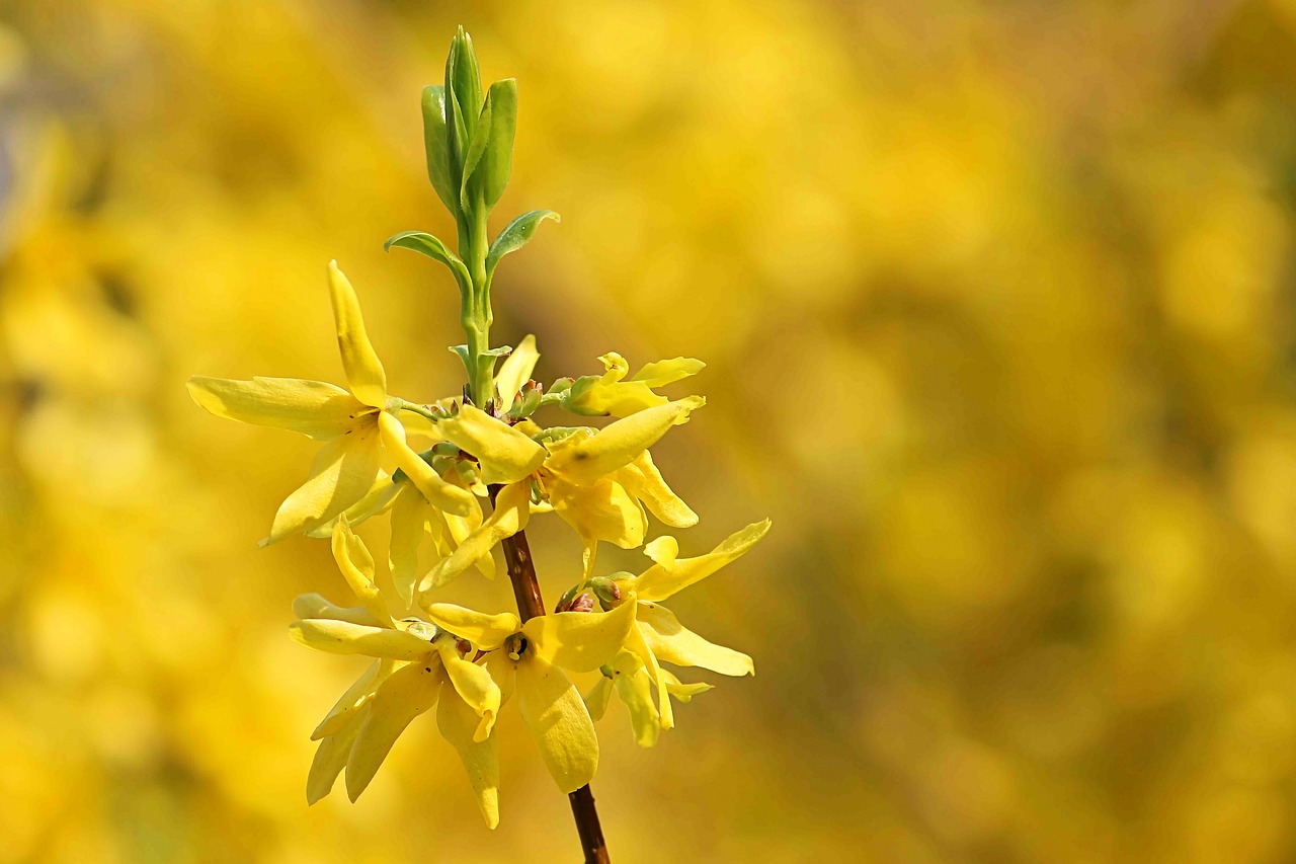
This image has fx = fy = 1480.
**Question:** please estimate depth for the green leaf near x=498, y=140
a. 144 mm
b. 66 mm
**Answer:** a

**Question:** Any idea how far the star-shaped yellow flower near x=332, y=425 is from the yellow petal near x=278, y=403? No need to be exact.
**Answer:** 6 mm.

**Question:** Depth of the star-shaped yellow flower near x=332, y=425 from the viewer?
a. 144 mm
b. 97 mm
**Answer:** a

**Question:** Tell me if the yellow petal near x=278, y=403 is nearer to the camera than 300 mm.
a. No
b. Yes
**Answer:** b

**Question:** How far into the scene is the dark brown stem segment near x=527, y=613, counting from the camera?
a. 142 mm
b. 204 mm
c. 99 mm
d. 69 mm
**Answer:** a

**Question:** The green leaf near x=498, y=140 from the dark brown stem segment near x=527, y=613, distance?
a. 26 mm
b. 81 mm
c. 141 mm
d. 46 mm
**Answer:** d

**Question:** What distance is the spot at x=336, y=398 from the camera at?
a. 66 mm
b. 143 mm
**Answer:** b

